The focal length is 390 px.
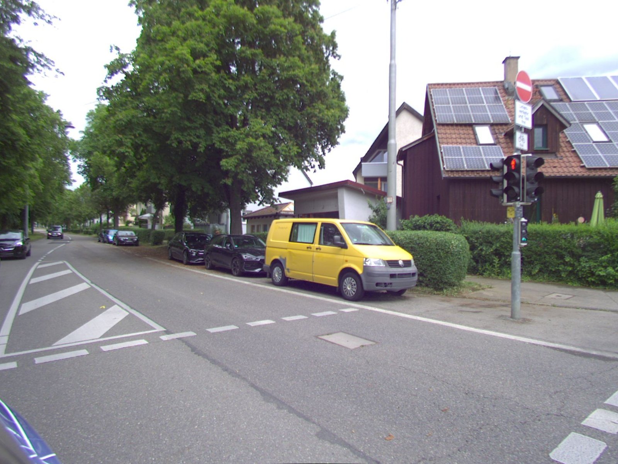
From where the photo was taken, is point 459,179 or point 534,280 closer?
point 534,280

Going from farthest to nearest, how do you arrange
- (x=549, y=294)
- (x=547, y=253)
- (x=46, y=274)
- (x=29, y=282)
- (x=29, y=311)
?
(x=46, y=274), (x=547, y=253), (x=29, y=282), (x=549, y=294), (x=29, y=311)

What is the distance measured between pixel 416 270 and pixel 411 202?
1107cm

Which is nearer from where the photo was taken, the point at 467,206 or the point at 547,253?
the point at 547,253

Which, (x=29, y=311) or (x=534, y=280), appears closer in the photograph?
(x=29, y=311)

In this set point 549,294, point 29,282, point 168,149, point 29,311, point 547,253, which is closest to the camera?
point 29,311

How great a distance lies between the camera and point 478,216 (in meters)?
15.2

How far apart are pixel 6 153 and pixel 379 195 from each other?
25.4 metres

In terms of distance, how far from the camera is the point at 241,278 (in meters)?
12.8

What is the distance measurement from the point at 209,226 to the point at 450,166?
28821 mm

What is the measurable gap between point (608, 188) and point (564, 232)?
482 centimetres

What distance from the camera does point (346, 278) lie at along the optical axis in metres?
9.03

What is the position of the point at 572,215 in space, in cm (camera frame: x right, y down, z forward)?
(1025, -63, 1464)

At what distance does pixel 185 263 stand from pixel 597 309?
15.0 meters

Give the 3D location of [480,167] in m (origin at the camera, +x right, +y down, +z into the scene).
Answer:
(6.82, -2.50, 15.08)

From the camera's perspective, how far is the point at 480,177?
14929 millimetres

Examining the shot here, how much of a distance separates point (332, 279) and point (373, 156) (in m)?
27.3

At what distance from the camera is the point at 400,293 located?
9707 millimetres

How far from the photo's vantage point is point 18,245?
1969 centimetres

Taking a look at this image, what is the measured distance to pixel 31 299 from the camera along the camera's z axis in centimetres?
857

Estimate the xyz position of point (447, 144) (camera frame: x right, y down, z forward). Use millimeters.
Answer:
(5930, -3628, 16325)

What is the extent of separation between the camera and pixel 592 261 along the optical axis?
1115 cm

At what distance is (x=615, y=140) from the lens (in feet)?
50.3
